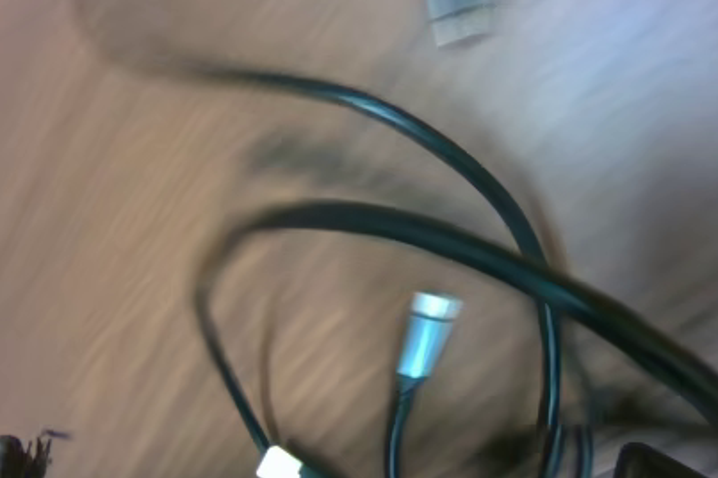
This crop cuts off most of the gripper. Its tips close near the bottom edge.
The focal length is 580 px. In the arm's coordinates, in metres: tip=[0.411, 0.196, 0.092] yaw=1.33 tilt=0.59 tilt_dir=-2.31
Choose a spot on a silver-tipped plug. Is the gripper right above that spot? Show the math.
Silver-tipped plug: pixel (435, 307)
Spot straight below the gripper: (496, 326)
Gap right in the image ≈ -0.019 m
Gap up in the image ≈ 0.003 m
Image right, in the arm's axes = (cos(yaw), sin(yaw)) = (cos(1.33), sin(1.33)) = (0.238, 0.971)
Image up, in the arm's axes = (-sin(yaw), cos(yaw)) = (-0.971, 0.238)
Move = gap right × image right + gap up × image up = -0.019 × (0.238, 0.971) + 0.003 × (-0.971, 0.238) = (-0.007, -0.018) m
Target = tip + move = (0.411, 0.196) + (-0.007, -0.018) = (0.404, 0.178) m
Distance to move = √((-0.007)² + (-0.018)²) = 0.019 m
Lined up (within 0.02 m)? 0.019 < 0.02, so yes
